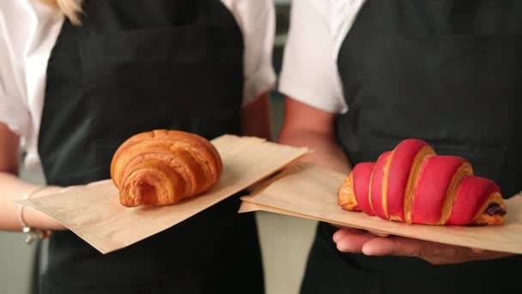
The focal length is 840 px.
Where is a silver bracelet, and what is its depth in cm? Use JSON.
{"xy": [27, 227], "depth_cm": 86.0}
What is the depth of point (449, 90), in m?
0.883
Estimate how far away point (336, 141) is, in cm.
100.0
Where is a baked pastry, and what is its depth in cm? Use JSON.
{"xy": [421, 189], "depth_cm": 74.3}
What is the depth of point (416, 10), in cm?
89.7
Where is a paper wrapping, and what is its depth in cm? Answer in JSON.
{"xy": [146, 223], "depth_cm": 75.7}
